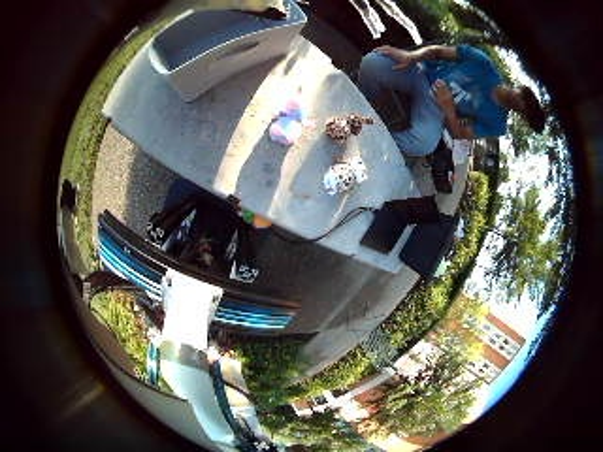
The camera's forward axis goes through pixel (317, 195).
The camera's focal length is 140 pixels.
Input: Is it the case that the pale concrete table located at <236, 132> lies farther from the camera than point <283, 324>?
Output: No
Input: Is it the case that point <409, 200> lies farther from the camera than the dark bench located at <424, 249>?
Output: No
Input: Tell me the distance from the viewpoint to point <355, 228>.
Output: About 64.6 centimeters from the camera.
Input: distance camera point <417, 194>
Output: Roughly 83.6 centimeters from the viewpoint.
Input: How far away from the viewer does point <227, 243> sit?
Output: About 57.7 centimeters from the camera.
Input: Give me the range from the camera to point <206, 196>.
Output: Its depth is about 48.2 centimeters.
